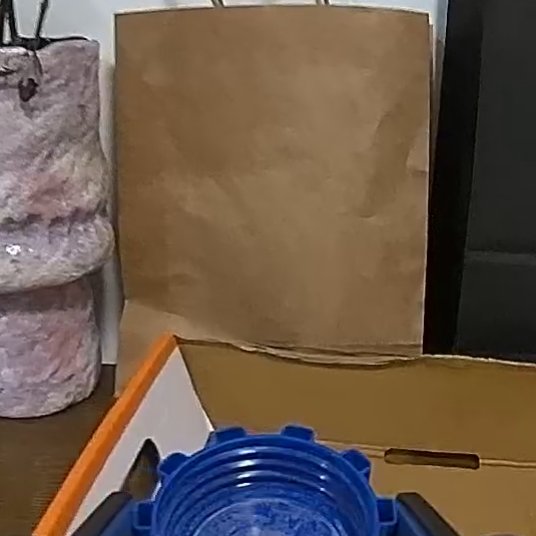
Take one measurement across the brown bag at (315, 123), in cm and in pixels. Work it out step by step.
Physical size ≈ 20.7 cm
Edges: (116, 127), (428, 122)
Size in the image = √((428 − 116)² + (127 − 122)²) = 312 px
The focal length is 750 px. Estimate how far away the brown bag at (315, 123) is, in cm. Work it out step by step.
Distance = focal length × physical size ÷ size in the image = 750 × 20.7 ÷ 312 = 49.8 cm
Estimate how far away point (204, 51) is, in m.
0.456
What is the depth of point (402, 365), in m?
0.434
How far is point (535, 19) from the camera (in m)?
0.386
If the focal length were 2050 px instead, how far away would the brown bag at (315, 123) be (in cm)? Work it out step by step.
Distance = focal length × physical size ÷ size in the image = 2050 × 20.7 ÷ 312 = 136.0 cm
